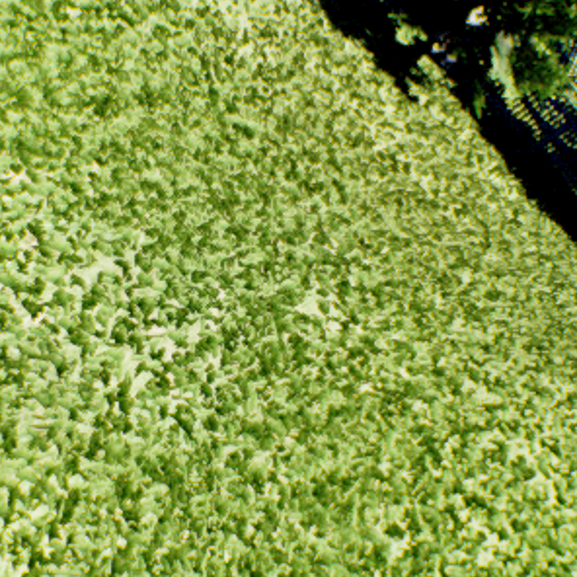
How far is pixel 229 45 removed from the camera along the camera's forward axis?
6965 millimetres

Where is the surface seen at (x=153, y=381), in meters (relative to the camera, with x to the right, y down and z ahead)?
(-0.80, 0.54, 3.55)

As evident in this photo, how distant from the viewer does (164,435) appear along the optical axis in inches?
138

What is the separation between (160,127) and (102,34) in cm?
99

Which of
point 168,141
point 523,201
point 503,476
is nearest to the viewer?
point 168,141

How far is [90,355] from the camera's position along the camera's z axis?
3.31 m

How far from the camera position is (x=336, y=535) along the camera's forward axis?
4.03 metres

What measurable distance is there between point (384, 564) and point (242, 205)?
2941mm

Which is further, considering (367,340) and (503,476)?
(503,476)

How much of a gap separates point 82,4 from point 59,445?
4109 millimetres

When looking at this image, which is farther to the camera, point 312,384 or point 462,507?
point 462,507

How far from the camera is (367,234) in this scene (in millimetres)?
6878

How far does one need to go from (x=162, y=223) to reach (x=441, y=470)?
312 centimetres

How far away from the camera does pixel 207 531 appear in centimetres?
337

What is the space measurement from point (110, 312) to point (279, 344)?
4.80 ft

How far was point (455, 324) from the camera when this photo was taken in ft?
24.2

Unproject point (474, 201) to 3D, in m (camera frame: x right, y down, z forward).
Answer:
(2.87, -1.38, 10.52)

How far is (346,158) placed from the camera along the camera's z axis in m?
7.74

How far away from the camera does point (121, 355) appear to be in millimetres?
3515

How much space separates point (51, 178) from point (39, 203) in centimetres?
23

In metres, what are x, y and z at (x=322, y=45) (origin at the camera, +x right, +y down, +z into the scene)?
(0.44, -3.66, 9.65)

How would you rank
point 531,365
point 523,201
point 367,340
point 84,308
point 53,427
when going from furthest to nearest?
point 523,201 → point 531,365 → point 367,340 → point 84,308 → point 53,427

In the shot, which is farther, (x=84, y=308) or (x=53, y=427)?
(x=84, y=308)
